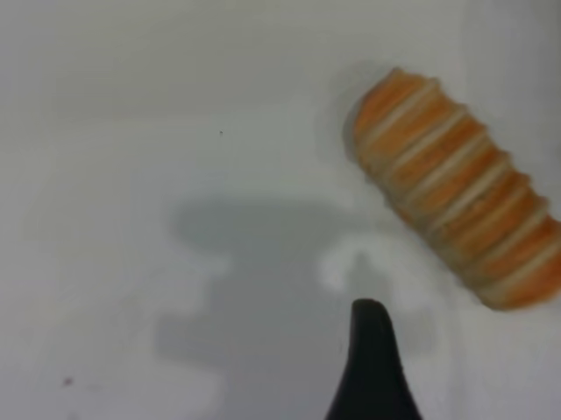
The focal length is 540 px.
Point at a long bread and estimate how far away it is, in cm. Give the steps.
Position in the image: (456, 220)
Opposite edges: (417, 232), (506, 153)
Apparent size = sqrt((506 - 417)^2 + (232 - 153)^2) = 119 px
Real size: about 6.5 cm
Distance = focal length * real size / apparent size = 540 * 6.5 / 119 = 29.5 cm
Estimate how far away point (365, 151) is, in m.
0.308
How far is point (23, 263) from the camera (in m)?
0.310
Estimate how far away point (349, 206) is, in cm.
32.5
